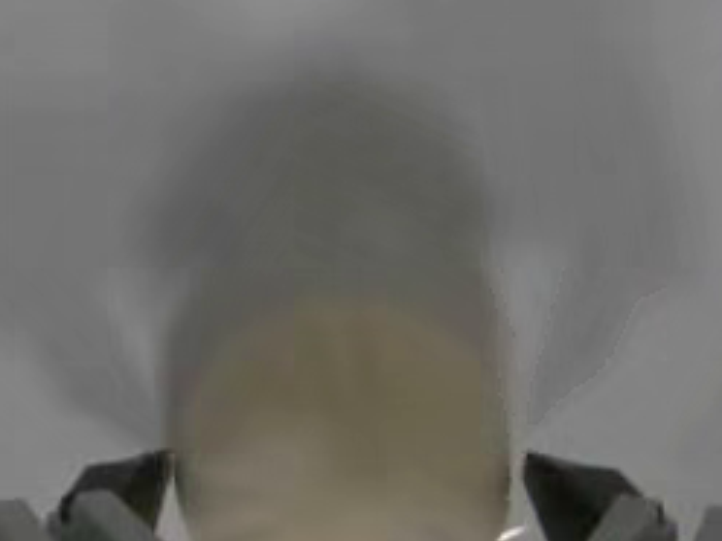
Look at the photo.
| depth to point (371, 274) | 0.250 m. |
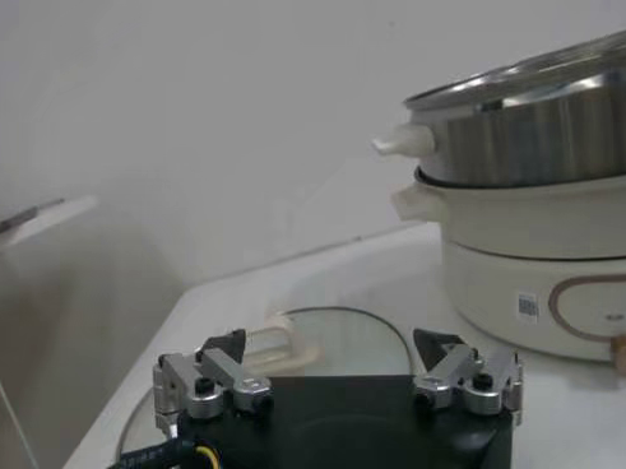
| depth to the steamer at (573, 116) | 0.250 m. |
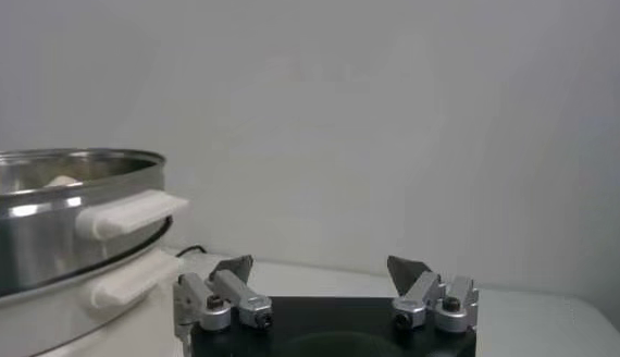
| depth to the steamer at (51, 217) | 0.257 m. |
